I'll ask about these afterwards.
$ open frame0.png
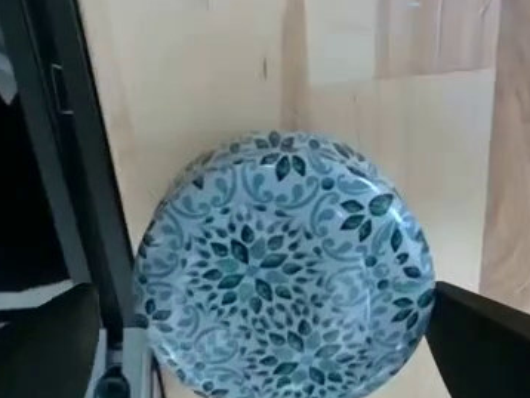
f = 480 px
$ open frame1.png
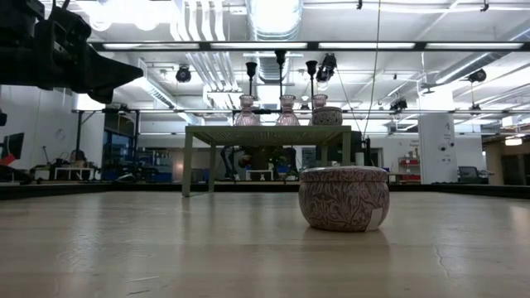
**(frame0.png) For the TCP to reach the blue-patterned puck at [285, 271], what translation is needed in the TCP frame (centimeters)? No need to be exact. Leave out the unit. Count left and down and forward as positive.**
(0, -1, 0)

